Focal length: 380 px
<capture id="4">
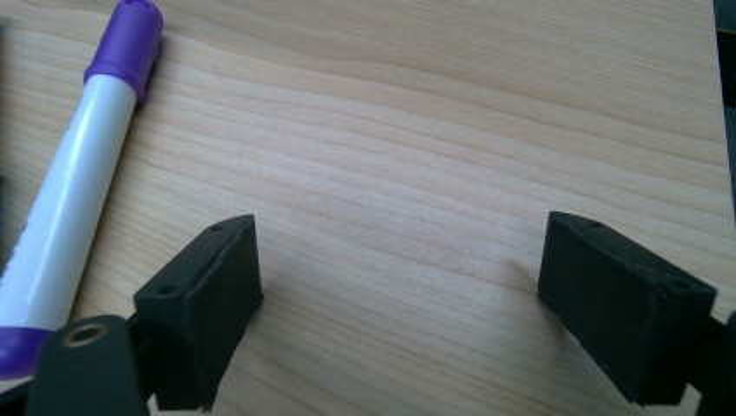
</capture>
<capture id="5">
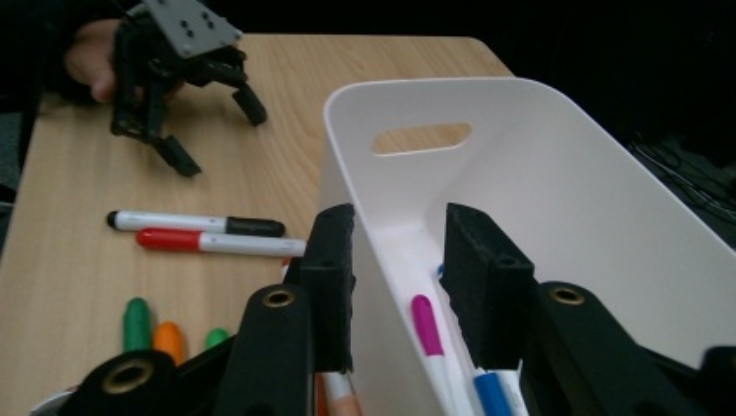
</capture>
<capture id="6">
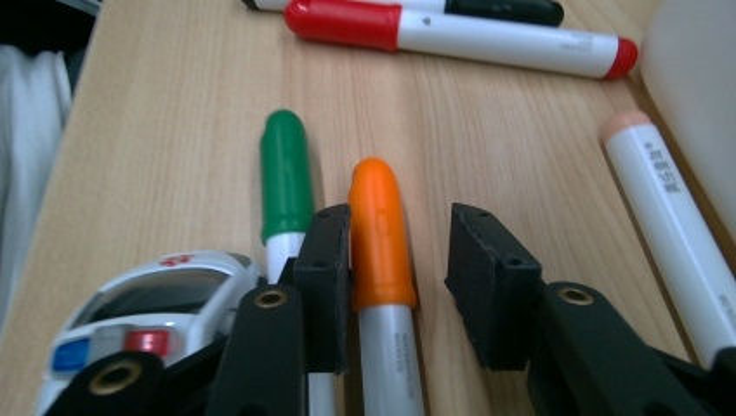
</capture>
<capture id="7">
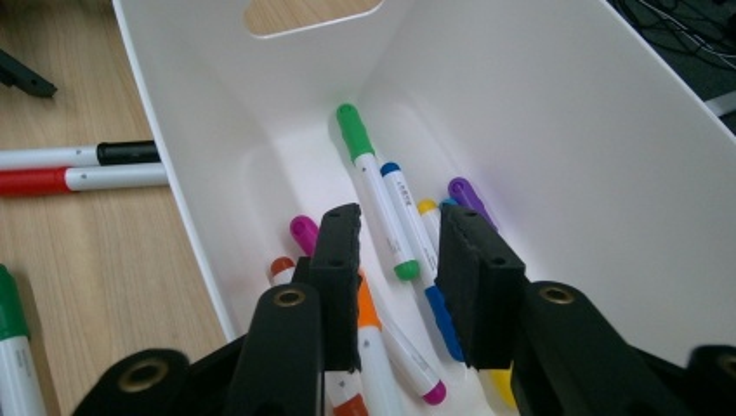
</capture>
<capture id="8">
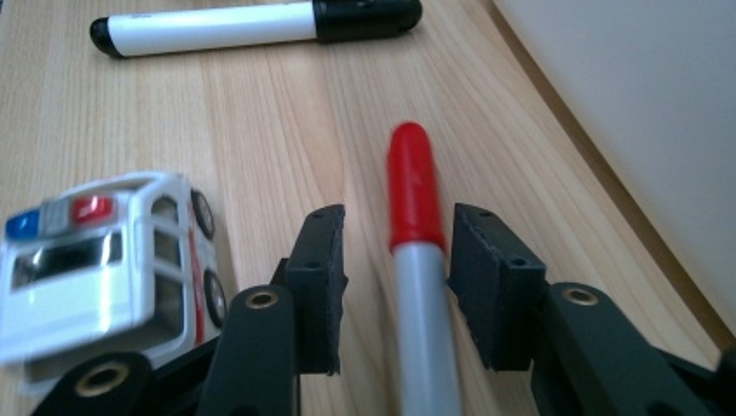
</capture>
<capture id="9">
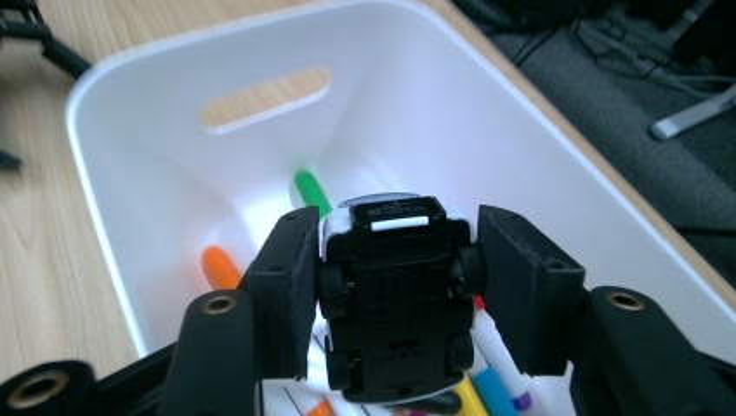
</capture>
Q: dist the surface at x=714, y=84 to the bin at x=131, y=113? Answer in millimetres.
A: 2089
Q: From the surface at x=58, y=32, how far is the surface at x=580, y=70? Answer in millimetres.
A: 1653
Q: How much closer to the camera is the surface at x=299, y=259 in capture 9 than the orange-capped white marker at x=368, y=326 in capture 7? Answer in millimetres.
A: 136
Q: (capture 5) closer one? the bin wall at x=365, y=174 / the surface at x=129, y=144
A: bin wall at x=365, y=174
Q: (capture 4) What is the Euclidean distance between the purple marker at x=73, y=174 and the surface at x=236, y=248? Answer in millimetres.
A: 71
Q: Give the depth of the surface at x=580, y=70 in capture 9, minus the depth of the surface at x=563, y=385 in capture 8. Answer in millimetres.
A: 1426
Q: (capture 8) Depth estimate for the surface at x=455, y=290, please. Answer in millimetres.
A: 94
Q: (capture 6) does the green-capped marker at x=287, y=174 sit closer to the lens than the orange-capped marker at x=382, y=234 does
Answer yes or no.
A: No.
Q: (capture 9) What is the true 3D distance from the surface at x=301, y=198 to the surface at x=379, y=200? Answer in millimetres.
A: 195
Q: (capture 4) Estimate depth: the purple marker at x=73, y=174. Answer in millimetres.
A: 111
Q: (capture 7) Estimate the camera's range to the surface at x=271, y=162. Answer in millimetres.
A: 263
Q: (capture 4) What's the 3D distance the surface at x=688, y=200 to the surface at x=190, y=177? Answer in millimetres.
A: 159
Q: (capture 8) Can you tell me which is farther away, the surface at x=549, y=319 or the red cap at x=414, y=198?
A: red cap at x=414, y=198
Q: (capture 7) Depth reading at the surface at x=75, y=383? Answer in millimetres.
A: 202
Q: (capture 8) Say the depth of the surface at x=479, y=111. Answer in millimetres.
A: 153
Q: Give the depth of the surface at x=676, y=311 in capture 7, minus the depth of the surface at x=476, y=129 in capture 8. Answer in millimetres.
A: 34
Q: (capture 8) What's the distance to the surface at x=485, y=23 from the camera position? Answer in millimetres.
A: 179
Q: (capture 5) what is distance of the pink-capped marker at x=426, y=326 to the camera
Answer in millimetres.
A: 275
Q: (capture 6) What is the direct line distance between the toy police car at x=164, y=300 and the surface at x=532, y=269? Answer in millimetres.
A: 75
